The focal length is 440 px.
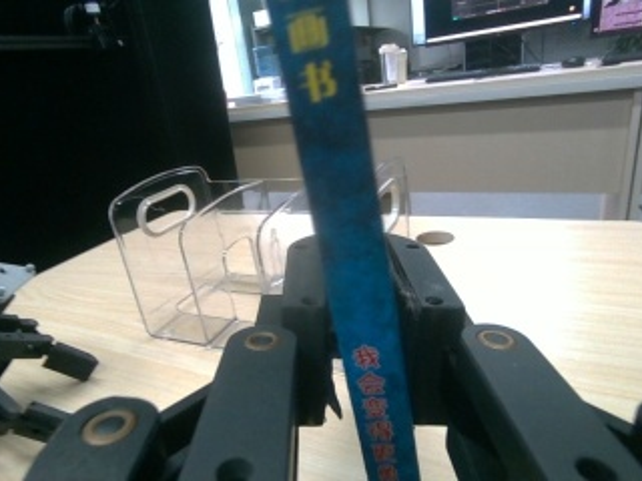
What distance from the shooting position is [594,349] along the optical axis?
345mm

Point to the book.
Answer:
(340, 181)

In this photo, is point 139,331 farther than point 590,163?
No

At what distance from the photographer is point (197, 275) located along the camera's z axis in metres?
0.441

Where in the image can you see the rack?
(189, 249)

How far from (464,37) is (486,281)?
168.3cm

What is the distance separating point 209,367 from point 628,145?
154.7cm

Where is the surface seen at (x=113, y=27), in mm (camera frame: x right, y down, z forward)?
(-741, -763, 1529)

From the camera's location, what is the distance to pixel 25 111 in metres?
1.335

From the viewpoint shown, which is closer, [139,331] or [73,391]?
[73,391]

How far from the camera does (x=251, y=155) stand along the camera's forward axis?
2.029 metres

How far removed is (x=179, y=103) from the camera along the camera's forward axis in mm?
1644

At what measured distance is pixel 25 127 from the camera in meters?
1.334

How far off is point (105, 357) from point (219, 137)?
4.820 feet

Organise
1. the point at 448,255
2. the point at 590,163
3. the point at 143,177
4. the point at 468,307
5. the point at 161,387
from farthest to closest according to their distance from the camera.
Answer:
the point at 143,177, the point at 590,163, the point at 448,255, the point at 468,307, the point at 161,387

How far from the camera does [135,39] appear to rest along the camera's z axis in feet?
5.074

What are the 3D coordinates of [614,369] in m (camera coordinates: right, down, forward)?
(0.216, 0.095, 0.323)

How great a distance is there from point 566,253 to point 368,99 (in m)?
1.275

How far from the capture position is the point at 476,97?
4.932 ft
